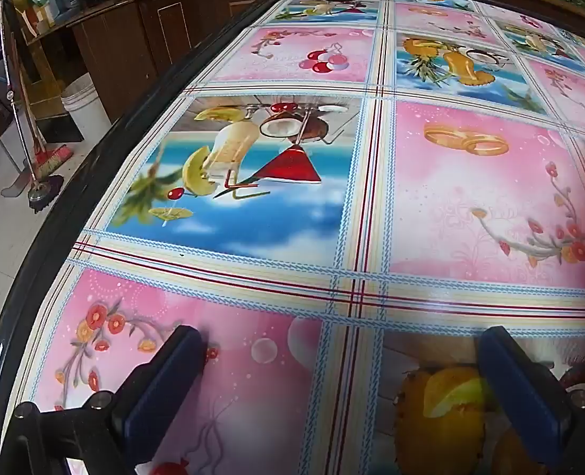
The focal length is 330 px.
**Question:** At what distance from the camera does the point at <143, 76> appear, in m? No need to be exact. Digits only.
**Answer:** 1.20

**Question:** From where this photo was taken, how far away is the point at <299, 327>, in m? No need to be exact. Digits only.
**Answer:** 0.12

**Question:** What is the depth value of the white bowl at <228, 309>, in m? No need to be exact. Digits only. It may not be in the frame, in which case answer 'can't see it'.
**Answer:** can't see it

